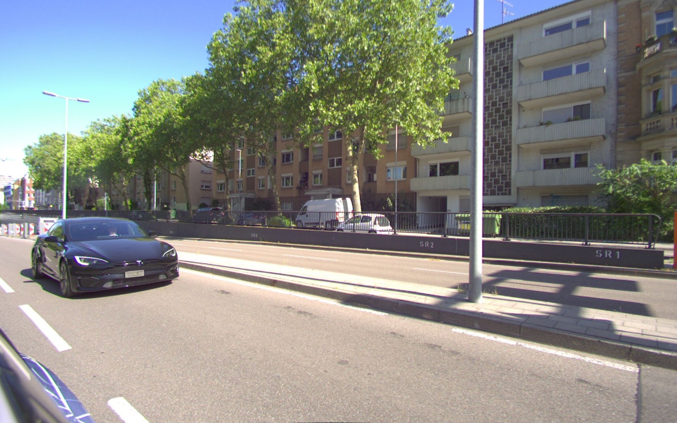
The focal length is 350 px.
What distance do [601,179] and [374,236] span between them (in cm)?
1431

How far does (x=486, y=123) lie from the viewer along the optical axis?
516cm

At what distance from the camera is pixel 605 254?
10.7 metres

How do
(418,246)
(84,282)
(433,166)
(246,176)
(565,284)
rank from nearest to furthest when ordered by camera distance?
(84,282) < (565,284) < (418,246) < (433,166) < (246,176)

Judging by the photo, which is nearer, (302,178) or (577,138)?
(577,138)

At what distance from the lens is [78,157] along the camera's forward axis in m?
54.8

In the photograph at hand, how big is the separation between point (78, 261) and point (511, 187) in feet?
81.5

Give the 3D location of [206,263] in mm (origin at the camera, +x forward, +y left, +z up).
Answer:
(9855, 3550, -1446)

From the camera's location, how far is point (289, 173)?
40.7 meters

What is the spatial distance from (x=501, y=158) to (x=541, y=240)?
303 inches

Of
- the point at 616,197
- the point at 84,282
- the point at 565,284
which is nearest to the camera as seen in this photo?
the point at 84,282

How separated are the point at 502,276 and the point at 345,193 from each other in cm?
2592

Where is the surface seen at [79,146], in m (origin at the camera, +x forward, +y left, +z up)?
(63.65, 45.90, 11.30)

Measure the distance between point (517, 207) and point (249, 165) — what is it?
108 feet

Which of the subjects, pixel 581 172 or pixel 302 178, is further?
pixel 302 178

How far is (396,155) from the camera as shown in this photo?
31.1m

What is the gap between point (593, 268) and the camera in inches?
413

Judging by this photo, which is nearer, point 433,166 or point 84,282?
point 84,282

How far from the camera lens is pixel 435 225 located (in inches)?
1250

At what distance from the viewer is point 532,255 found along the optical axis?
1206 cm

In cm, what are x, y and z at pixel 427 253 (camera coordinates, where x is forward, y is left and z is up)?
(1453, -388, -175)

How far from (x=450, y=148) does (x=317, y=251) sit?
14.2 m

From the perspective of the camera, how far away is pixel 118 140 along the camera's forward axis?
42591 millimetres
